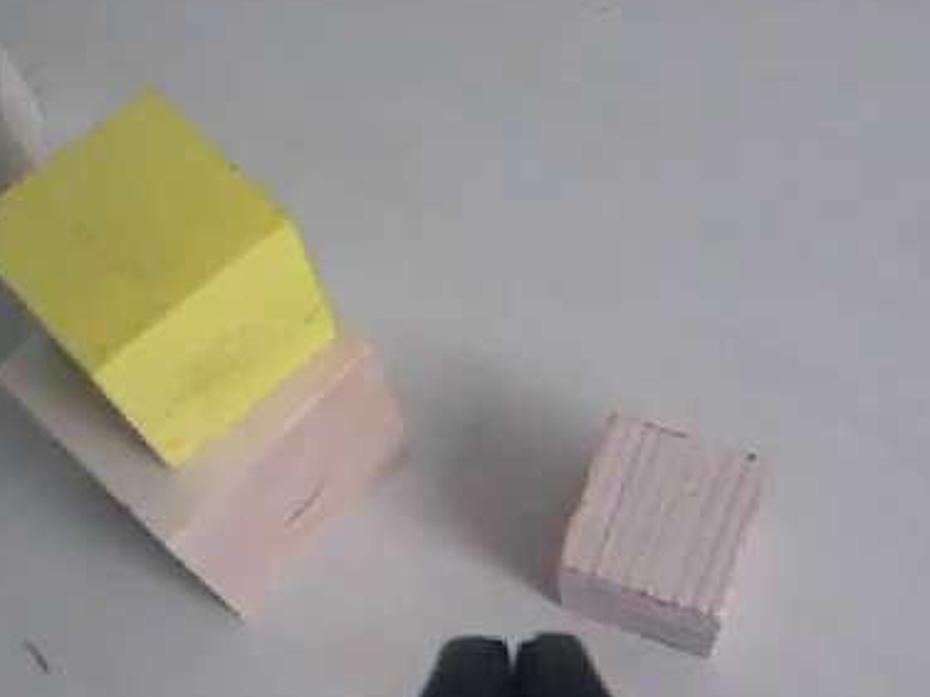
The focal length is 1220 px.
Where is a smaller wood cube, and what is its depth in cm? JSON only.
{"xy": [664, 532], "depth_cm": 34.6}
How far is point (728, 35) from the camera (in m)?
0.49
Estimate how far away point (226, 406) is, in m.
0.33
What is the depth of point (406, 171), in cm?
47.1
